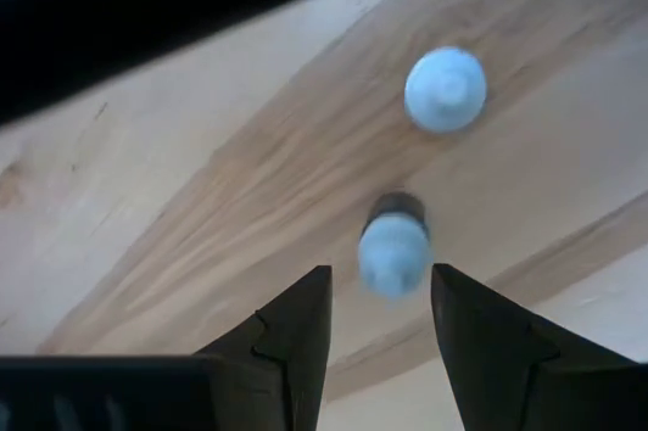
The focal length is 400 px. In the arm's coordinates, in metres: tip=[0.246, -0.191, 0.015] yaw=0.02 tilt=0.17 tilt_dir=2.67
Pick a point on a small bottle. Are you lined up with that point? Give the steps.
Small bottle: pixel (392, 252)
Going straight down, the gripper lands at: (385, 284)
Gap right in the picture: about 0.002 m
Gap up in the picture: about 0.008 m
Picture right, in the arm's axes = (cos(yaw), sin(yaw)) = (cos(0.02), sin(0.02)) = (1.000, 0.020)
Picture up, in the arm's axes = (-sin(yaw), cos(yaw)) = (-0.020, 1.000)
Move = gap right * picture right + gap up * picture up = 0.002 * (1.000, 0.020) + 0.008 * (-0.020, 1.000) = (0.002, 0.008) m
New position = tip + move = (0.246, -0.191) + (0.002, 0.008) = (0.248, -0.183) m
Length of the move = sqrt(0.002^2 + 0.008^2) = 0.008 m
Lined up (within 0.02 m)? 0.008 < 0.02, so yes
